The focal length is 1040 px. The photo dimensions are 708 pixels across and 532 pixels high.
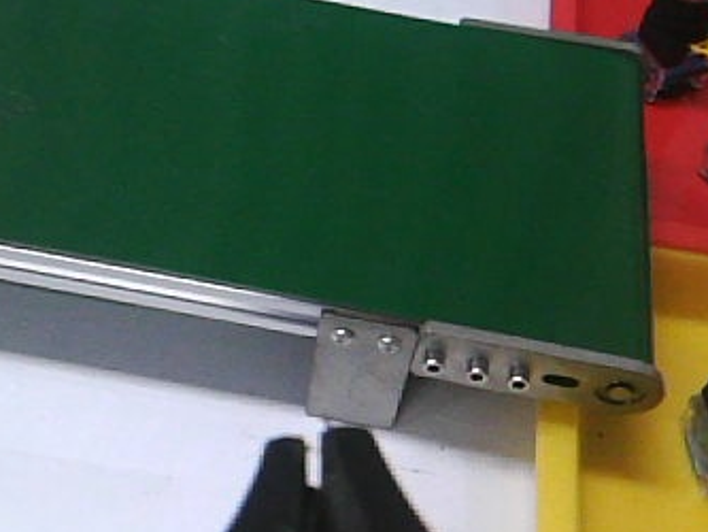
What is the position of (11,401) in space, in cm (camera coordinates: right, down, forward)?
(-12.7, 5.0, 38.7)

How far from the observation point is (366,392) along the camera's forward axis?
0.378 meters

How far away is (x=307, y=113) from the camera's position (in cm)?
39.3

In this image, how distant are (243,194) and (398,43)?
0.101 m

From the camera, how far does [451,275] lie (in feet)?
1.170

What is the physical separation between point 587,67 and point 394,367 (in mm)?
154

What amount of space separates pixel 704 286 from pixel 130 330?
231 millimetres

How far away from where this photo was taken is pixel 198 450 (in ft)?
1.263

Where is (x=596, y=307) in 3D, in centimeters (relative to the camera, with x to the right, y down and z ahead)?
(8.1, 1.4, 35.6)

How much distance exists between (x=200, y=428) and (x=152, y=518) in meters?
0.038

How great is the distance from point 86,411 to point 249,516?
1.016 feet

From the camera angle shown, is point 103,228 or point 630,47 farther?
point 630,47

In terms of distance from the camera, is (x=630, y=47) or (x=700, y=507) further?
(x=630, y=47)

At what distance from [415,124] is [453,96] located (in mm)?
23

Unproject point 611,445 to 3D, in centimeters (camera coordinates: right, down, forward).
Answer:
(9.7, 6.8, 40.4)

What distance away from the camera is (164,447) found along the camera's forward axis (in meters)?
0.384

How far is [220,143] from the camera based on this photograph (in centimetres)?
37.9

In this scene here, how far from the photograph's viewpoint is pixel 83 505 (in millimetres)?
368

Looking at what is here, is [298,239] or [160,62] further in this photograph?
[160,62]

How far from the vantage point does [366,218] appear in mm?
367

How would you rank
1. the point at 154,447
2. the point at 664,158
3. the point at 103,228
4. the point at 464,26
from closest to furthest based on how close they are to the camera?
1. the point at 103,228
2. the point at 154,447
3. the point at 464,26
4. the point at 664,158

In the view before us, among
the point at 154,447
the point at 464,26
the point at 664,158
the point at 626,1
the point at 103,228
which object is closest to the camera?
the point at 103,228

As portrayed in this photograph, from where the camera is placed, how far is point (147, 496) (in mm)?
372
